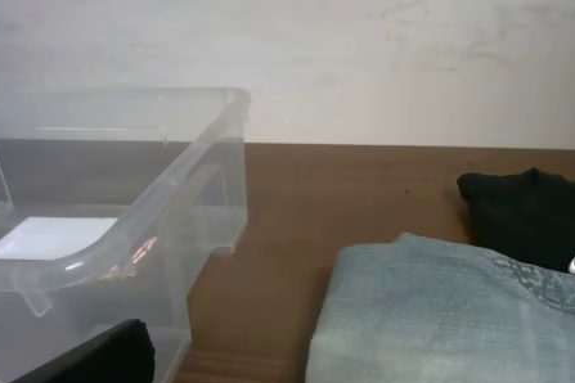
Along the gripper's pointing direction, would the black garment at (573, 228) lie beyond a 17 cm advance?
Yes.
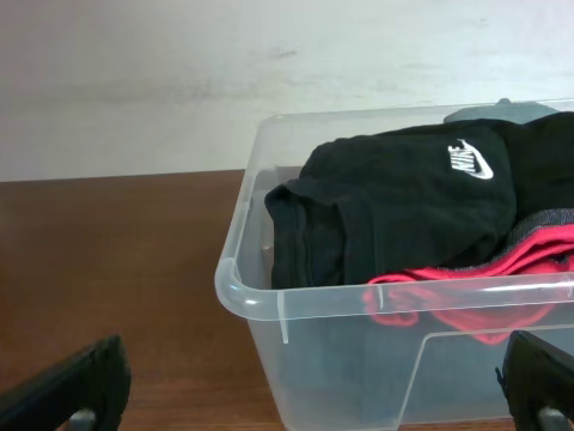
Along the gripper's pointing direction, would the container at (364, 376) lie beyond a 4 cm advance?
Yes.
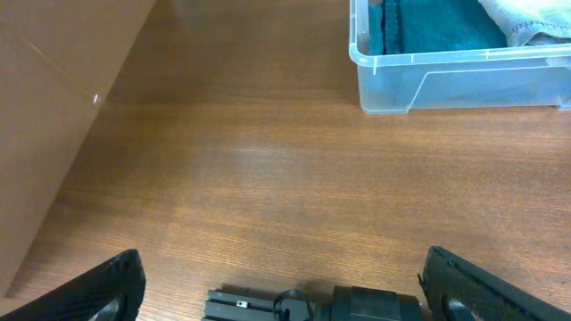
Along the gripper's pointing direction, would the container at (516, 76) lie beyond a 50 cm advance?
No.
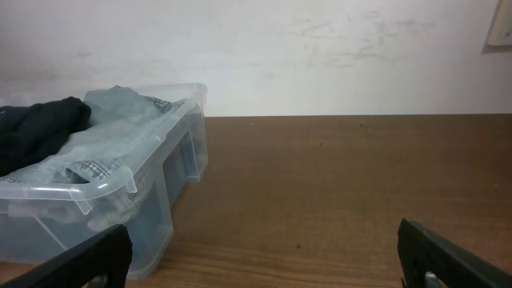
Along the gripper's pointing direction, would the black garment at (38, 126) lie beyond a 10 cm advance?
Yes.
